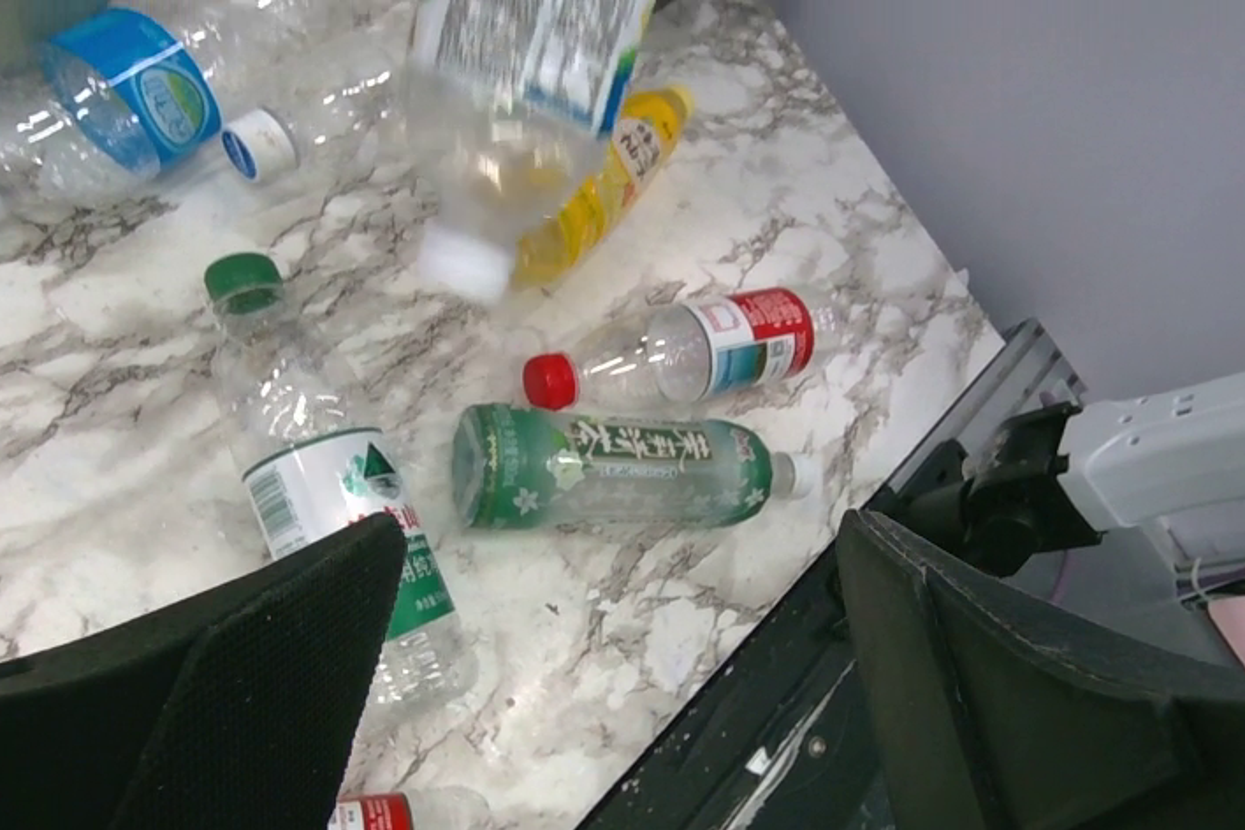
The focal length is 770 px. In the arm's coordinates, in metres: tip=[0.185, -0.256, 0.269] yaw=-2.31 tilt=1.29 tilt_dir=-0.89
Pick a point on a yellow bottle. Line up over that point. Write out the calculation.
Yellow bottle: at (656, 109)
Spot straight below the gripper: (375, 649)
Gap right in the picture ≈ 0.127 m
Gap up in the picture ≈ 0.350 m
Picture right, in the arm's axes = (cos(yaw), sin(yaw)) = (cos(-2.31), sin(-2.31)) = (-0.674, -0.739)
Picture up, in the arm's axes = (-sin(yaw), cos(yaw)) = (0.739, -0.674)
Move = gap right * picture right + gap up * picture up = 0.127 * (-0.674, -0.739) + 0.350 * (0.739, -0.674) = (0.173, -0.330) m
New position = tip + move = (0.185, -0.256) + (0.173, -0.330) = (0.358, -0.586) m
Distance to move = sqrt(0.173^2 + (-0.330)^2) = 0.373 m
Lined up before the move (within 0.02 m)? 0.373 >= 0.02, so no
